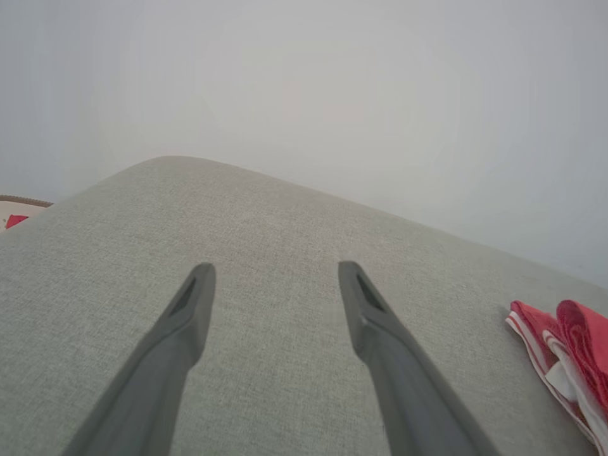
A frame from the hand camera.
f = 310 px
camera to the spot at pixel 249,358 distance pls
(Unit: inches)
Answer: 8.6 inches
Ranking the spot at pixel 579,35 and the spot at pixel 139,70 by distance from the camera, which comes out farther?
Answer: The spot at pixel 139,70
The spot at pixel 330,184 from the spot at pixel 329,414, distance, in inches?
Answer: 20.8 inches
